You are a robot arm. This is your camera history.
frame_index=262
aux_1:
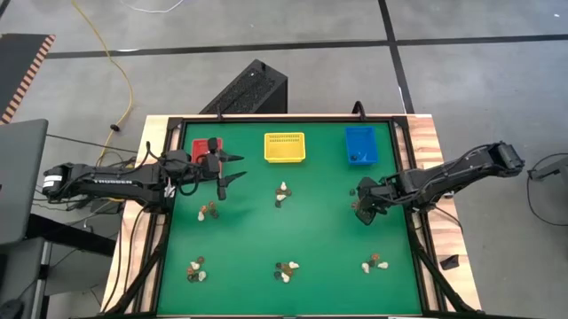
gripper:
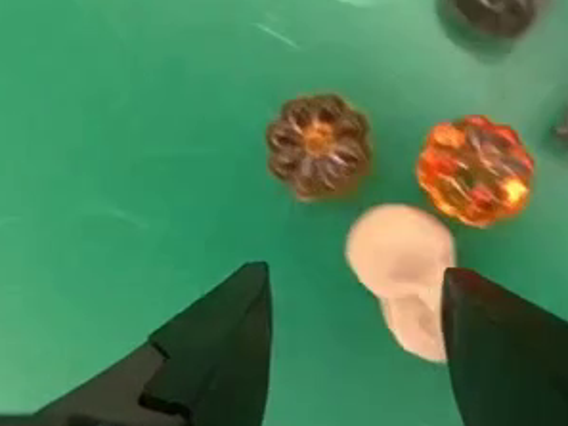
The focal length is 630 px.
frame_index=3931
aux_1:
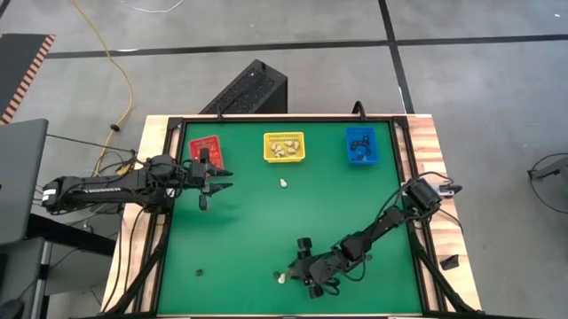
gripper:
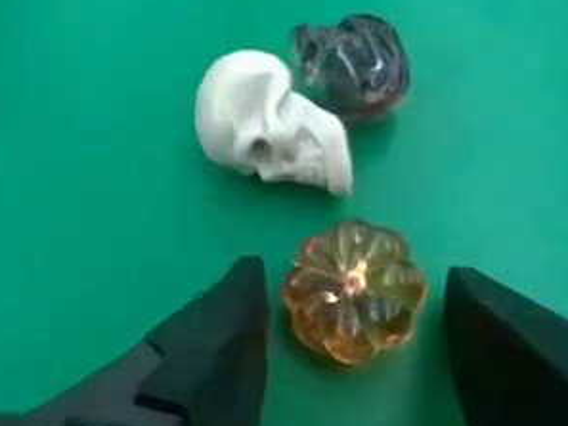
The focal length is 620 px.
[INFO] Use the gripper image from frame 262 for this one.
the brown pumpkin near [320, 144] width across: 0.8 inches
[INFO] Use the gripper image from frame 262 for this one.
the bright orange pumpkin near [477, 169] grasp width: 0.8 inches
